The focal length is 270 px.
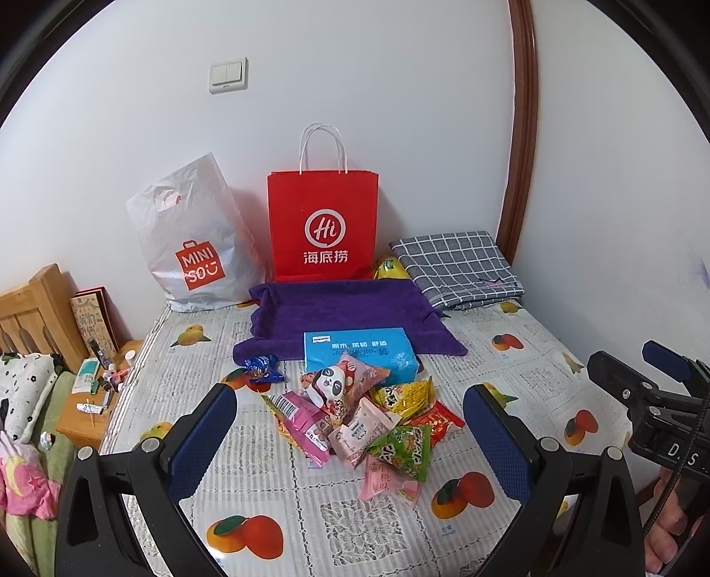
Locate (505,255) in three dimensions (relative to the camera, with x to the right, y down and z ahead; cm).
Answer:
(51.1, -17.2, 77.9)

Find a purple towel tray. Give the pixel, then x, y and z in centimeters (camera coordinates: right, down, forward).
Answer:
(342, 311), at (-1.5, 0.6, 56.3)

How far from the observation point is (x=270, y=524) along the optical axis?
0.688 feet

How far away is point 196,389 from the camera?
36.2 centimetres

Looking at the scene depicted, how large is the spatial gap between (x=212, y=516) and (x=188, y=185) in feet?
1.61

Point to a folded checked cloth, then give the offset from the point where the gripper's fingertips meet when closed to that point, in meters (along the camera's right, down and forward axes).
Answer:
(457, 269), offset (0.280, -0.136, 0.535)

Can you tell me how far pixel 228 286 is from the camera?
531mm

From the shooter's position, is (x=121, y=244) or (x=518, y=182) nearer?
(x=121, y=244)

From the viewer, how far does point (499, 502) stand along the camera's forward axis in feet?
0.74

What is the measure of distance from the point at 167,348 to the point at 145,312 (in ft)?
1.20

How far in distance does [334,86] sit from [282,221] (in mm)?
346

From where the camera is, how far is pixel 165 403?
12.94 inches

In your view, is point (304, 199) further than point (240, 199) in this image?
No

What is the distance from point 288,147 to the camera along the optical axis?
0.53 meters

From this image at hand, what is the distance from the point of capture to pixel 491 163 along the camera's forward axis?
63.9cm

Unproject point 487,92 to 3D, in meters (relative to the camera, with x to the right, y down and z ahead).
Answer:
(0.387, -0.605, 0.512)

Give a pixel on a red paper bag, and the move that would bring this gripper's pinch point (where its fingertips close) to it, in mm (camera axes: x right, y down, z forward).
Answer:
(323, 224), offset (-54, -207, 413)

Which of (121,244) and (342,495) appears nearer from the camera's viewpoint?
(342,495)

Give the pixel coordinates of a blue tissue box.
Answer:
(360, 355)

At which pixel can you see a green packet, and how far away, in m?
[404, 451], 0.255 m

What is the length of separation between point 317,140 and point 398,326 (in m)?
0.45

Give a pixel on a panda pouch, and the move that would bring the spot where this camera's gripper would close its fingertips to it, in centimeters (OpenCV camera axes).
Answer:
[337,382], offset (-1.3, 4.7, 16.3)

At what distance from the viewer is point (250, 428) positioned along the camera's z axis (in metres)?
0.32
